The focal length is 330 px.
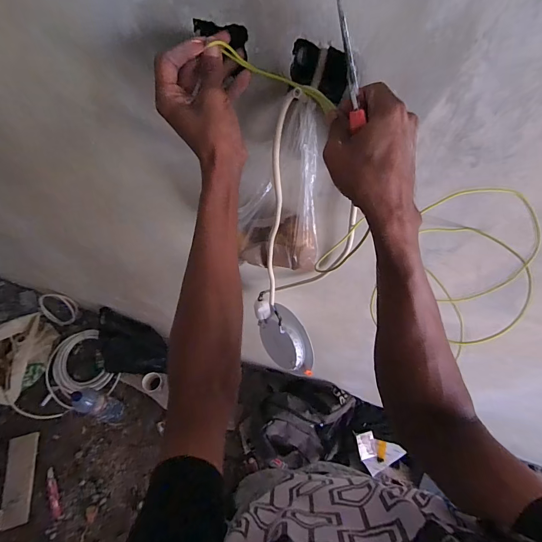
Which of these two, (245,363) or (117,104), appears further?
(245,363)

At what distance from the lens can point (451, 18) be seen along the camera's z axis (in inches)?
9.89

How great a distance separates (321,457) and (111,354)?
0.941m

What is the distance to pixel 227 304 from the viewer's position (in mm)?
353

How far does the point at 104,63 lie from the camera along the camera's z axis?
0.399m

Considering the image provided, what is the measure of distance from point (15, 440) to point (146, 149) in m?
1.411

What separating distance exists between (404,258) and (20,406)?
1.631 metres

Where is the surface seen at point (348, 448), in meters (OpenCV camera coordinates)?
(0.277, 0.625, 1.192)

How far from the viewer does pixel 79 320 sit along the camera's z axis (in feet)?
4.978

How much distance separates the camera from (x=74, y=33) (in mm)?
379

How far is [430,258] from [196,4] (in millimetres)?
436

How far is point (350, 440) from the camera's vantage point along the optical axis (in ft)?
3.905

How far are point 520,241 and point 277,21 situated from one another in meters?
0.367

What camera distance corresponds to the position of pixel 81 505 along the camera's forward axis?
125.9 centimetres

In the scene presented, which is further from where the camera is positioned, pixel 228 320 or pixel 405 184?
pixel 228 320

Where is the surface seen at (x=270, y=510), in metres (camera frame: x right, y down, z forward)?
(0.000, 0.280, 0.399)

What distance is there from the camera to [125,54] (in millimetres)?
377

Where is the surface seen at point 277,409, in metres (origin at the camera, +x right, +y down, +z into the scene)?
(0.024, 0.496, 1.212)

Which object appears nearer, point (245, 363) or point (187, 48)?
point (187, 48)

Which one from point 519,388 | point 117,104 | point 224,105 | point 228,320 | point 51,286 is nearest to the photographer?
point 224,105

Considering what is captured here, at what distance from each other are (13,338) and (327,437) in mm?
1322

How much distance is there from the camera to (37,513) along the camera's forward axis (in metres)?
1.218

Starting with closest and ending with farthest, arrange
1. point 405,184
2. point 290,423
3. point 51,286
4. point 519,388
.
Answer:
1. point 405,184
2. point 519,388
3. point 290,423
4. point 51,286
